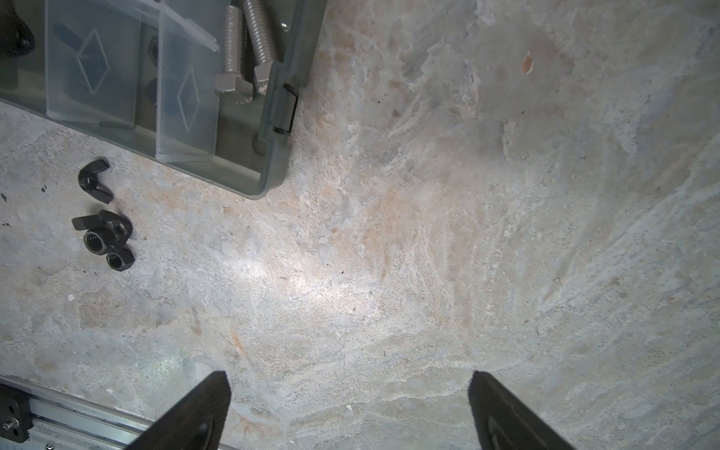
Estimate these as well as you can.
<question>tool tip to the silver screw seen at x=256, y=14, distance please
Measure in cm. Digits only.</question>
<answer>20.6</answer>
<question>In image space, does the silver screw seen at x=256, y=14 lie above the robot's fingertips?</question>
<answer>yes</answer>
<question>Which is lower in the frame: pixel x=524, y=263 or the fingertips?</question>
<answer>the fingertips</answer>
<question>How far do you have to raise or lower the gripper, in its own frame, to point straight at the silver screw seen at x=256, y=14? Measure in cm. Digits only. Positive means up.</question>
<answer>13.6</answer>
